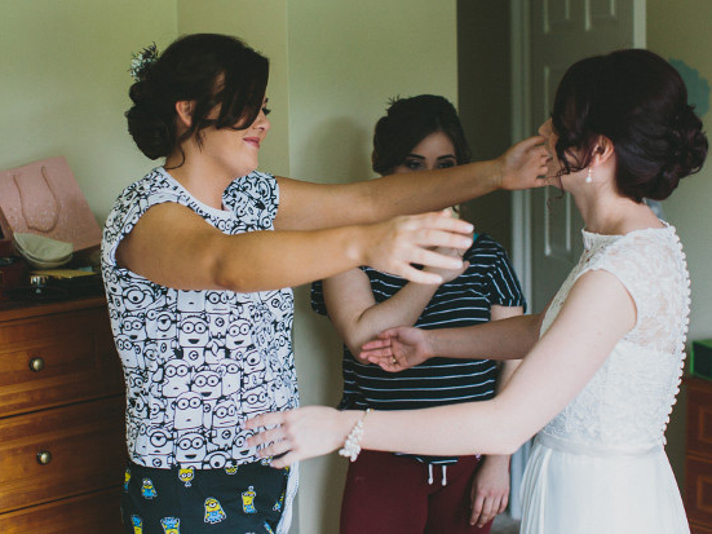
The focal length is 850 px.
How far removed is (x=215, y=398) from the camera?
1.59 m

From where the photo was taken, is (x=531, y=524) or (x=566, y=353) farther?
(x=531, y=524)

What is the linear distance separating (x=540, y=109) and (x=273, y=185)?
1745 millimetres

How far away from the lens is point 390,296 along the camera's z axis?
1977 millimetres

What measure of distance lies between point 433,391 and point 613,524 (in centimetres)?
55

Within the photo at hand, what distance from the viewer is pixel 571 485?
60.8 inches

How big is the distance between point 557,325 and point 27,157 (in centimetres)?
195

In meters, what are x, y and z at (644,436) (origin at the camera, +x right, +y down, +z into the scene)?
(0.52, 0.30, 1.52)

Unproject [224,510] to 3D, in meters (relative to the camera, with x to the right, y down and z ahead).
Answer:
(-0.25, 0.47, 1.63)

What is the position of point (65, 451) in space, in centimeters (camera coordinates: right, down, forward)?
(-78, 50, 227)

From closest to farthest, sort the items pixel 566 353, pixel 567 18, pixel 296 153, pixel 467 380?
pixel 566 353
pixel 467 380
pixel 296 153
pixel 567 18

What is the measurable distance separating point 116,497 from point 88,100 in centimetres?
127

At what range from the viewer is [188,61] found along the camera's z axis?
5.15ft

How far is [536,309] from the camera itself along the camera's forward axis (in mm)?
3426

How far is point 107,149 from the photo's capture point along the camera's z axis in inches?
111

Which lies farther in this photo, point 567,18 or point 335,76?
point 567,18

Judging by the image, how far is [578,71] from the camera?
57.6 inches

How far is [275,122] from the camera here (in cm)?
235

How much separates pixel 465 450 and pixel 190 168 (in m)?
0.74

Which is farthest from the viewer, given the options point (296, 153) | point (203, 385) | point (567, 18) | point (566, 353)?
point (567, 18)

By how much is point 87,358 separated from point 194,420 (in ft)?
2.73

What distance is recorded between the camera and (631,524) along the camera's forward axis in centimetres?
150

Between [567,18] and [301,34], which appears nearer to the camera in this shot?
[301,34]
